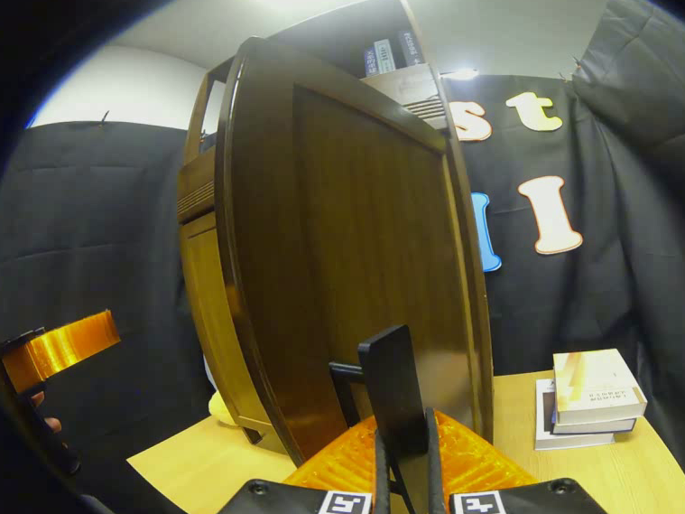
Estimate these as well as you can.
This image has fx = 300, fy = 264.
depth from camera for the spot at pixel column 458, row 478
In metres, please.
about 0.063 m
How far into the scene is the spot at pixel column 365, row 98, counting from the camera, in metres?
about 0.201 m
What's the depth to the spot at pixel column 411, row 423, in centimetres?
about 10.7 cm
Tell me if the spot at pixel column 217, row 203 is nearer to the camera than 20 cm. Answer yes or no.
yes
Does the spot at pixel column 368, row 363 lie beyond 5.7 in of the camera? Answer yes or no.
no
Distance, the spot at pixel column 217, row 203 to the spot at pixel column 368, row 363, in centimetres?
about 10.1 cm
